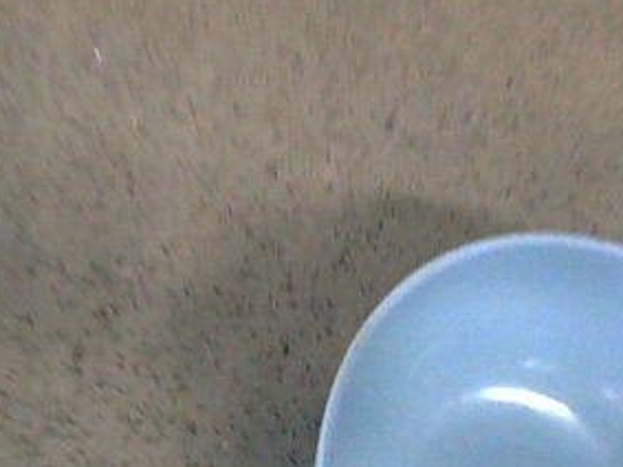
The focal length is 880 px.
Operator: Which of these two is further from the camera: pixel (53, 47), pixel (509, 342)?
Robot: pixel (53, 47)
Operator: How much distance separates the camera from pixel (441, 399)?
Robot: 238mm
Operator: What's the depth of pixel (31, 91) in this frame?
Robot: 265mm
